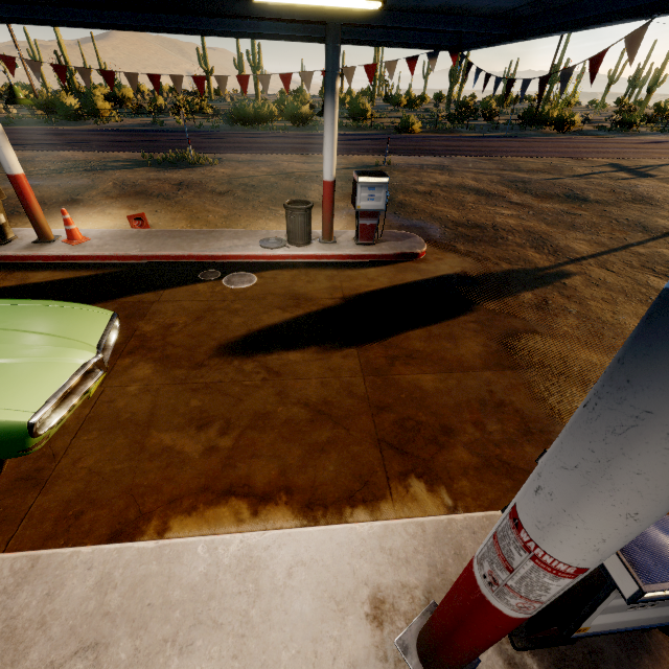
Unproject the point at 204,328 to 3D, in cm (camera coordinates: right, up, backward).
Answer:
(-211, 9, -542)

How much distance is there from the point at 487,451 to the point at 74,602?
3.90 m

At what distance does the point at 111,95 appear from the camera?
35000mm

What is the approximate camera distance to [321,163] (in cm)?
1497

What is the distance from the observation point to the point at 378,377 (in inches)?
187

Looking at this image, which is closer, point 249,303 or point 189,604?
point 189,604

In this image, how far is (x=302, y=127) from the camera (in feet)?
84.1

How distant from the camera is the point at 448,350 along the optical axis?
17.1ft

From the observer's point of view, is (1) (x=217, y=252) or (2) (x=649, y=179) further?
(2) (x=649, y=179)

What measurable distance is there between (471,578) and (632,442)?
1101mm

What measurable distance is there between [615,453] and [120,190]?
1384cm

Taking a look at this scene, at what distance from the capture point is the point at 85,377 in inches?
142

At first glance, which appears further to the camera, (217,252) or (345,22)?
(217,252)

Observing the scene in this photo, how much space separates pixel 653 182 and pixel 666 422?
765 inches

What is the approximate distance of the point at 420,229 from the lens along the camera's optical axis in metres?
9.60

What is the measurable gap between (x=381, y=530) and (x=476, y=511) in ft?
3.39

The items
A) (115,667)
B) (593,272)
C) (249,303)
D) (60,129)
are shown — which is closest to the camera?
(115,667)

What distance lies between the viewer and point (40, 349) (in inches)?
135

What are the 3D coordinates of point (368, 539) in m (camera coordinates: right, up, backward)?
(0.29, -1.73, -2.81)

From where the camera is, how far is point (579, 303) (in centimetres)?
656

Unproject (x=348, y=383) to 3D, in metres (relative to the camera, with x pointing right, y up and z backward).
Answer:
(0.19, -0.66, -4.57)

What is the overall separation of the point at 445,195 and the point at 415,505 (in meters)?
11.3

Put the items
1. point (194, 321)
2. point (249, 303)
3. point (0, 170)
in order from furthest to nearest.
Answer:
1. point (0, 170)
2. point (249, 303)
3. point (194, 321)
